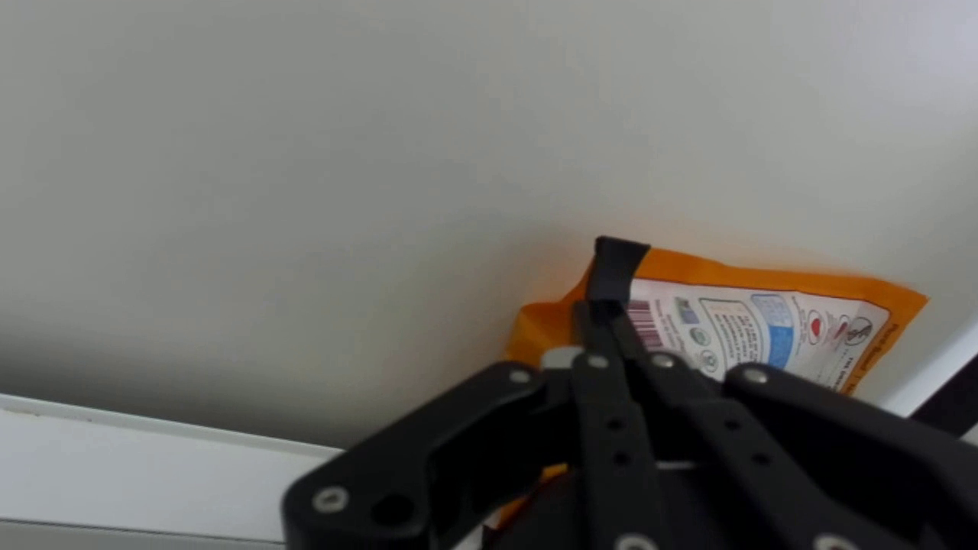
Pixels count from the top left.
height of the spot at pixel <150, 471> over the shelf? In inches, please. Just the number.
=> 1.6
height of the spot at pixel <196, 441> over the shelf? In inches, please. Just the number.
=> 1.1
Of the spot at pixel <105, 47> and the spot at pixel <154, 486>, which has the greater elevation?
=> spot at pixel <154, 486>
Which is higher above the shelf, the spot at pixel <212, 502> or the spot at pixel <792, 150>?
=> spot at pixel <212, 502>
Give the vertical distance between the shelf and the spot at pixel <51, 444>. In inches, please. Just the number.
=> 1.4
